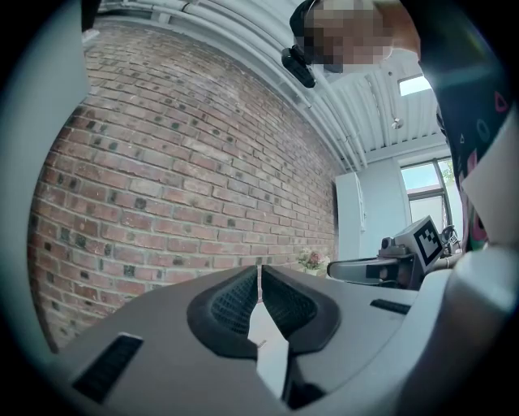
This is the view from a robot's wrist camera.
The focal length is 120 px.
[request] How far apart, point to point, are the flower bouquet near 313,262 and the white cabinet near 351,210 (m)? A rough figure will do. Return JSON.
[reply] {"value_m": 1.12}
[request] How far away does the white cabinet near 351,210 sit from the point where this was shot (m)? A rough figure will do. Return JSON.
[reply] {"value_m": 1.31}
